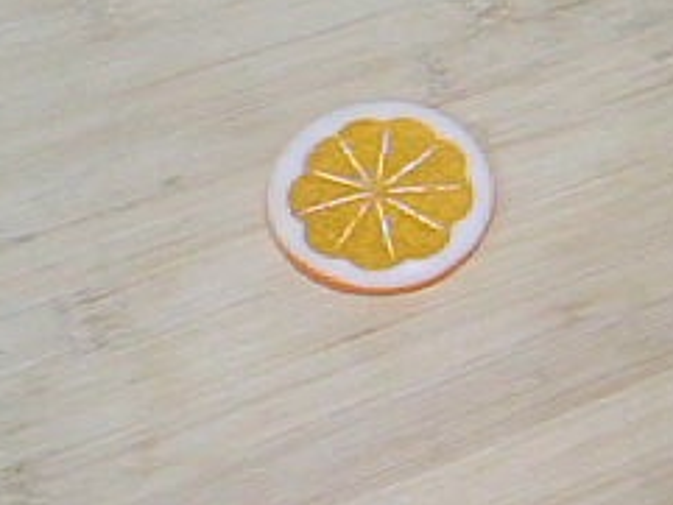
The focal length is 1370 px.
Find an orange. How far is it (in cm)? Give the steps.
Position in the image: (383, 185)
Endpoints: (269, 196), (492, 196)
Apparent size = 492 - 269 = 223 px
Actual size ≈ 5.6 cm
Depth = focal length · actual size / apparent size = 1370 · 5.6 / 223 = 34.4 cm
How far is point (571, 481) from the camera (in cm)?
30.3
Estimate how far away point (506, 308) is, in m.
0.327
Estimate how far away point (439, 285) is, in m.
0.330
